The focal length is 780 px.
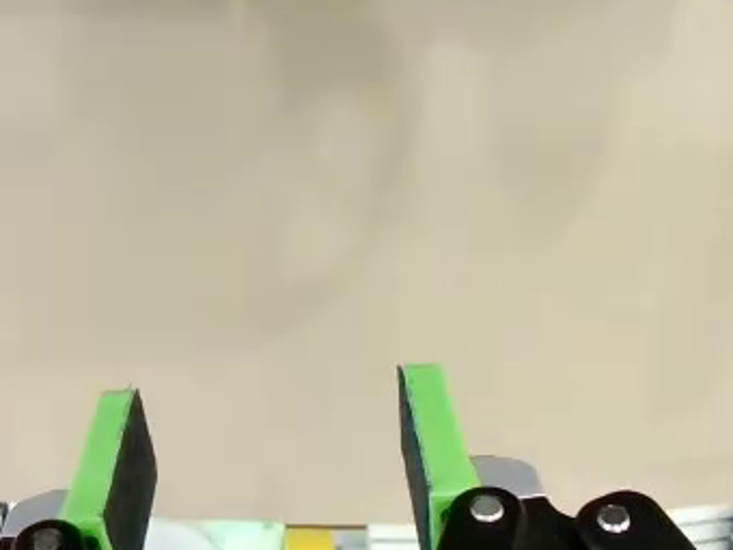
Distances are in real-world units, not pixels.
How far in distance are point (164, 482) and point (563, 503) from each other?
268 mm

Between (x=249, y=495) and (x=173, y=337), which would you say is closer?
(x=173, y=337)

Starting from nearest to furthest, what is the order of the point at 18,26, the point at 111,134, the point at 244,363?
the point at 18,26
the point at 111,134
the point at 244,363

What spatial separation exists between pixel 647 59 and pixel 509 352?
7.22 inches

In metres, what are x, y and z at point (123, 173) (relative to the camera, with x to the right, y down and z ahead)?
(-0.121, -0.050, 0.377)

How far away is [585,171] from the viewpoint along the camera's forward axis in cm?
41.1

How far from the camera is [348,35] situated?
0.362m

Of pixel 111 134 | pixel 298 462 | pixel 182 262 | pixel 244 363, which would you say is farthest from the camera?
pixel 298 462

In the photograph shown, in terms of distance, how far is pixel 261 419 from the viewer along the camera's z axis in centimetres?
45.4

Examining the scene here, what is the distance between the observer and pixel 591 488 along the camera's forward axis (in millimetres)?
518

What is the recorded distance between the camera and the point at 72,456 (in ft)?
1.479

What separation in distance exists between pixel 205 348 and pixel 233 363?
0.060 feet

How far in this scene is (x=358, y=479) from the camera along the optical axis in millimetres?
485

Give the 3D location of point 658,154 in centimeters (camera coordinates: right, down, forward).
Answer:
(16.4, -6.4, 41.2)

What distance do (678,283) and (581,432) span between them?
114mm

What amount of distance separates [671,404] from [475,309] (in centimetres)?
16.8

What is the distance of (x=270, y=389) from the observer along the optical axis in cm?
44.5

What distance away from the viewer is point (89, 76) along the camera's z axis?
1.156 feet

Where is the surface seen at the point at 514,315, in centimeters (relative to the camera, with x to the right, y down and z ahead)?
(8.5, 2.4, 44.5)

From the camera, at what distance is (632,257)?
0.439 meters

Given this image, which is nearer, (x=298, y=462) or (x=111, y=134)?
(x=111, y=134)

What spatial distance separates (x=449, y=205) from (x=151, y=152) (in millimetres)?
156
